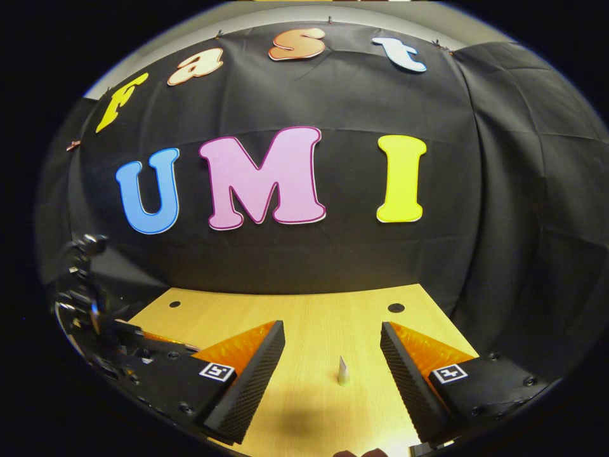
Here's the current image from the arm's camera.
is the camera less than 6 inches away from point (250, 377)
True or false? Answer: True.
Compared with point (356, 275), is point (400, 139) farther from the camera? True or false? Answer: False.
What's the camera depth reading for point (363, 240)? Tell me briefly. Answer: About 23.6 inches.
